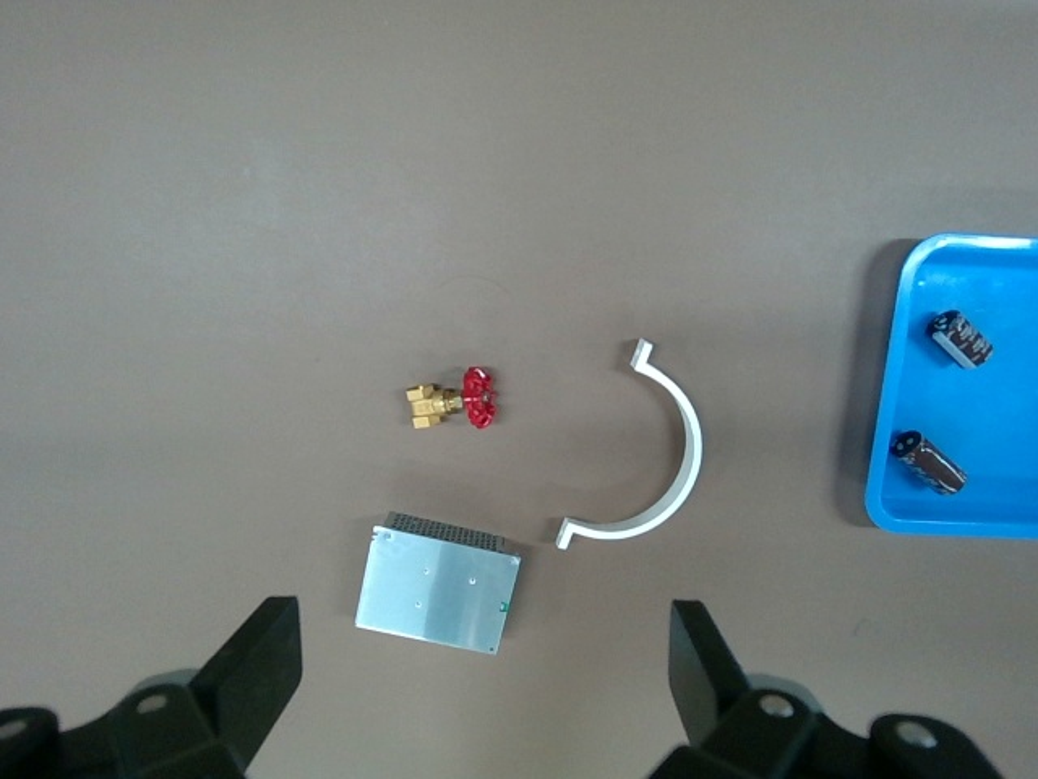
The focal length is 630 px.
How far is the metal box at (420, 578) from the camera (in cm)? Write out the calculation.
Actual size ≈ 12.9 cm
Edges: (367, 567), (511, 597)
Apparent size = sqrt((511 - 367)^2 + (597 - 567)^2) = 147 px
Depth = focal length * actual size / apparent size = 630 * 12.9 / 147 = 55.3 cm
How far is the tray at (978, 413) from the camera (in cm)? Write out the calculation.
Actual size ≈ 26.3 cm
Edges: (952, 234), (952, 533)
Apparent size = 533 - 234 = 299 px
Depth = focal length * actual size / apparent size = 630 * 26.3 / 299 = 55.4 cm
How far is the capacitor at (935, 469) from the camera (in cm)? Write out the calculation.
Actual size ≈ 6.8 cm
Edges: (898, 435), (957, 489)
Apparent size = sqrt((957 - 898)^2 + (489 - 435)^2) = 80 px
Depth = focal length * actual size / apparent size = 630 * 6.8 / 80 = 53.5 cm
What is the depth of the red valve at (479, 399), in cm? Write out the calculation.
Actual size ≈ 5.0 cm
Edges: (479, 367), (479, 427)
Apparent size = 427 - 367 = 60 px
Depth = focal length * actual size / apparent size = 630 * 5.0 / 60 = 52.5 cm
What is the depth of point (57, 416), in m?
0.554
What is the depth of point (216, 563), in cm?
58.3
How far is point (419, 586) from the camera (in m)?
0.552
